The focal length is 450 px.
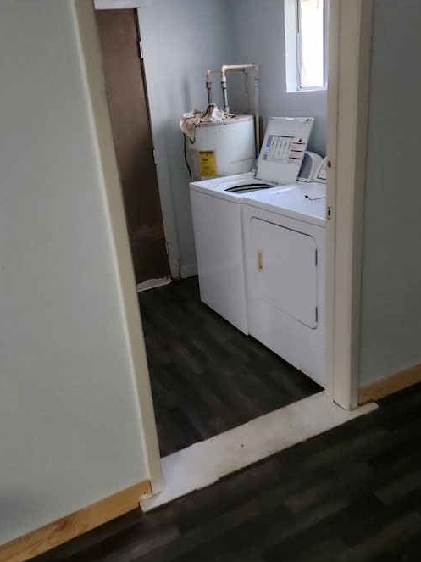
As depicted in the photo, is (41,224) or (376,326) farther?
(376,326)

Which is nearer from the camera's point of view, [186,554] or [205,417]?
[186,554]

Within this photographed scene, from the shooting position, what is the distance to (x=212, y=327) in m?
2.86

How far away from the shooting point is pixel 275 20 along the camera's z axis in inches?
110

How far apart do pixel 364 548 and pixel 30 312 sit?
1251 mm

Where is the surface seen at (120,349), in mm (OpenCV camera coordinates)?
(-291, 221, 1465)

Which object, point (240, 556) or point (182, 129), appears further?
point (182, 129)

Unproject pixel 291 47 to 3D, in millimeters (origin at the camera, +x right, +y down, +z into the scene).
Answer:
(516, -1479, 2797)

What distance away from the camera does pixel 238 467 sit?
5.80ft

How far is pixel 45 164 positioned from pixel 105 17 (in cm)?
222

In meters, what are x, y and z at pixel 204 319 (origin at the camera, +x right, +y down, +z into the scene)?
(-0.04, 0.25, 2.96)

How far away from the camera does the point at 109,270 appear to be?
53.8 inches

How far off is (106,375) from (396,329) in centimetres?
127

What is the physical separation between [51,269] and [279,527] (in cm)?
112

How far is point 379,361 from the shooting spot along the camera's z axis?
2.01 m

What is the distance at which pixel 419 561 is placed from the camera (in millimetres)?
1384

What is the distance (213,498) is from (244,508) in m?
0.12

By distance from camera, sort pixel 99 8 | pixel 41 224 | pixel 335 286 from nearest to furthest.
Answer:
pixel 41 224, pixel 335 286, pixel 99 8

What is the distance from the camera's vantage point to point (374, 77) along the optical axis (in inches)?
60.4

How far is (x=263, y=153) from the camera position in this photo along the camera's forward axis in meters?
2.96

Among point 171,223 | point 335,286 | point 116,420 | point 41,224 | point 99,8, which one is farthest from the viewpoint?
point 171,223

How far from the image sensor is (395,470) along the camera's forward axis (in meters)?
1.70

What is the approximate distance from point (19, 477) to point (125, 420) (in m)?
0.36
